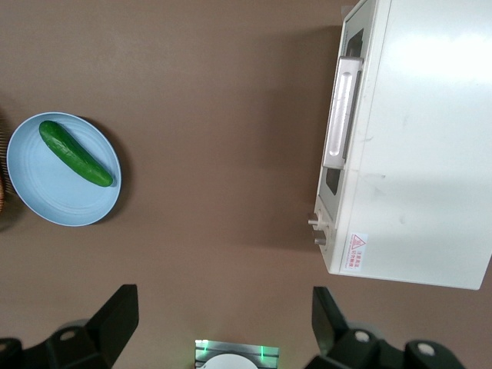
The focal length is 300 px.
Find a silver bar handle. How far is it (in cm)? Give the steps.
Position in the image: (349, 65)
Edge pixels: (331, 168), (351, 57)
Size in pixels = √((351 - 331)² + (168 - 57)²) = 113 px
Real size ≈ 13.2 cm
Depth = focal length × real size / size in pixels = 300 × 13.2 / 113 = 35.0 cm
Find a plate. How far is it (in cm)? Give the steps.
Position in the image: (54, 191)
Edge pixels: (19, 125), (107, 212)
Size in pixels = √((107 - 19)² + (212 - 125)²) = 124 px
Real size ≈ 22.4 cm
Depth = focal length × real size / size in pixels = 300 × 22.4 / 124 = 54.2 cm
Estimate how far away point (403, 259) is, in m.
0.382
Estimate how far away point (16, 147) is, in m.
0.563
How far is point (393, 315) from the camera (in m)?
0.645
